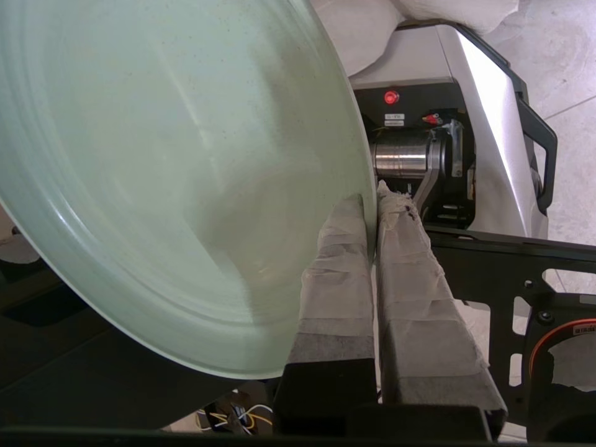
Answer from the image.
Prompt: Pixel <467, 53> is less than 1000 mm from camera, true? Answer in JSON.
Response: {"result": true}

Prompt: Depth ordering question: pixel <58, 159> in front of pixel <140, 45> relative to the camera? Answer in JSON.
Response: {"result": false}

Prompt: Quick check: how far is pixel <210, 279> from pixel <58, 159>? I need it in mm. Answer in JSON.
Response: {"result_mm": 98}

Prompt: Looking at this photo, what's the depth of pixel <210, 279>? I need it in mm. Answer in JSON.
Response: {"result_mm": 226}

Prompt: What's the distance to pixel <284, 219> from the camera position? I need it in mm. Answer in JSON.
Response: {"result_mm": 193}

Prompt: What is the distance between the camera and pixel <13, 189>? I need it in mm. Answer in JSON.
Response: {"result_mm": 212}

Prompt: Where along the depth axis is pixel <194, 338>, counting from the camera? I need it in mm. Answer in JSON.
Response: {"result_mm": 220}

